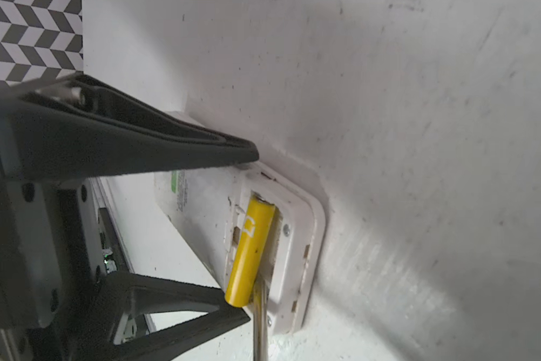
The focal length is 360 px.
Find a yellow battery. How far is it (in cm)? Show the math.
Pixel: (259, 211)
Endpoints: (233, 306), (264, 201)
Apparent span = √((264 - 233)² + (306 - 201)²) = 109 px
Physical span ≈ 4.3 cm
Depth = focal length · physical span / apparent span = 360 · 4.3 / 109 = 14.2 cm
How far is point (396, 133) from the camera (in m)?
0.096
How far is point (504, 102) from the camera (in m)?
0.074
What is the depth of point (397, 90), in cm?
9.5
